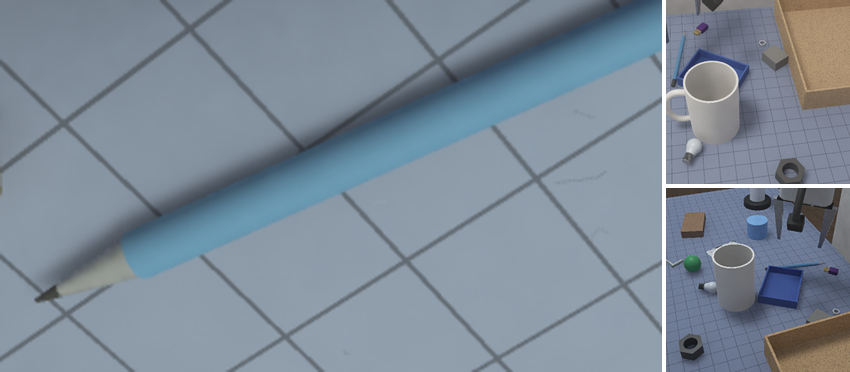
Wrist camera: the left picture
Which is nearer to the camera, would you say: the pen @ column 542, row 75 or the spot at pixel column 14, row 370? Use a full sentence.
Weighing the pen @ column 542, row 75 against the spot at pixel column 14, row 370 for camera distance, the nearer is the pen @ column 542, row 75.

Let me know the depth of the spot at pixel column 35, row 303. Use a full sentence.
In camera coordinates, the spot at pixel column 35, row 303 has a depth of 7.8 in.

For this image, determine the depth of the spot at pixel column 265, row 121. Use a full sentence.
The range from the camera to the spot at pixel column 265, row 121 is 7.0 in.

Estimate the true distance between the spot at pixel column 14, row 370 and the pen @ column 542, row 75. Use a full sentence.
The distance separating the spot at pixel column 14, row 370 and the pen @ column 542, row 75 is roughly 3.9 in.

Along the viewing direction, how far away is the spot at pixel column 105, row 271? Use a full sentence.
The spot at pixel column 105, row 271 has a depth from the camera of 7.3 in.

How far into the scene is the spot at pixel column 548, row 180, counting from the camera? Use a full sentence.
The spot at pixel column 548, row 180 appears at a camera distance of 7.1 in.

